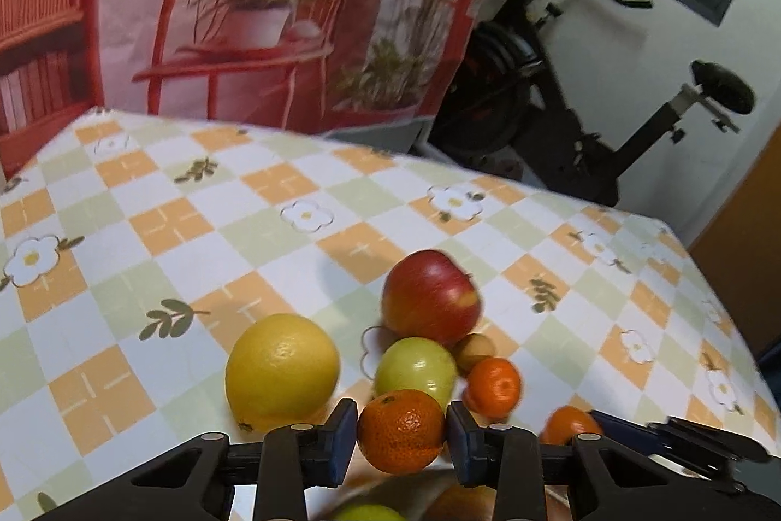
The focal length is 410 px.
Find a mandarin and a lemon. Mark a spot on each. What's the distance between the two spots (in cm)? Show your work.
Mandarin: at (402, 430), depth ≈ 13.9 cm
Lemon: at (282, 364), depth ≈ 18.1 cm
Difference across the image ≈ 5.7 cm
Depth difference = 18.1 - 13.9 = 4.2 cm
Straight-line distance = √(difference across the image² + depth difference²) = √(5.7² + 4.2²) = 7.1 cm
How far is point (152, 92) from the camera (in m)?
0.559
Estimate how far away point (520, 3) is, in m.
0.945
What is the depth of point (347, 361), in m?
0.249
